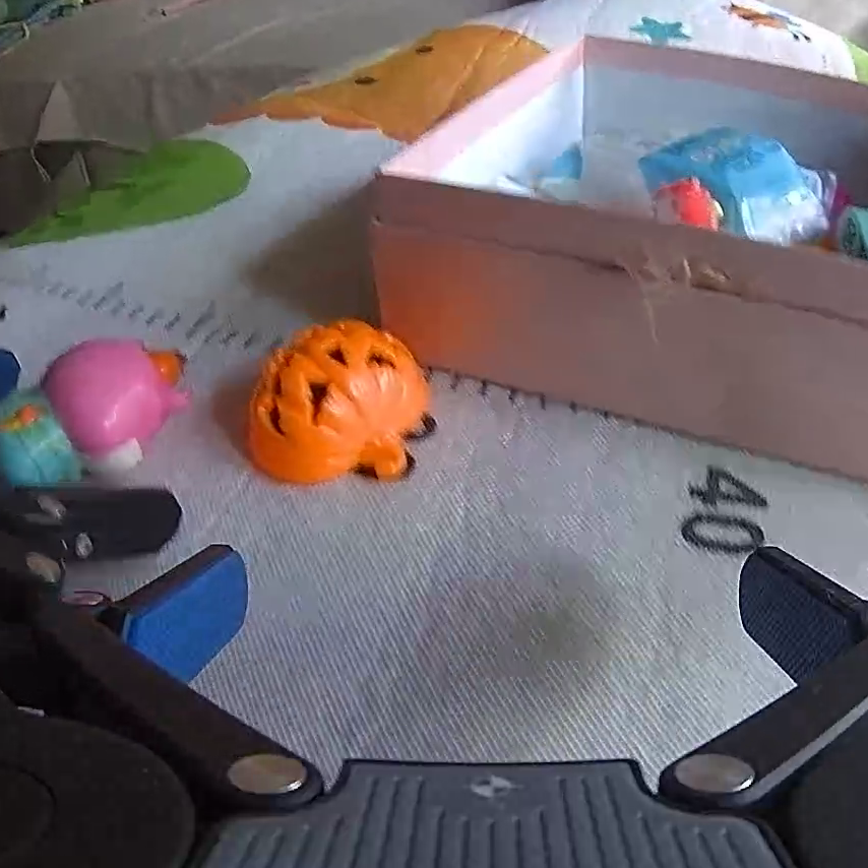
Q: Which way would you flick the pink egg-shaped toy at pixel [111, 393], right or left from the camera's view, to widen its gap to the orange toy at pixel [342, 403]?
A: Left.
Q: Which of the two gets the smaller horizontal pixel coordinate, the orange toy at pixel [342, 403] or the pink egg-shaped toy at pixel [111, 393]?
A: The pink egg-shaped toy.
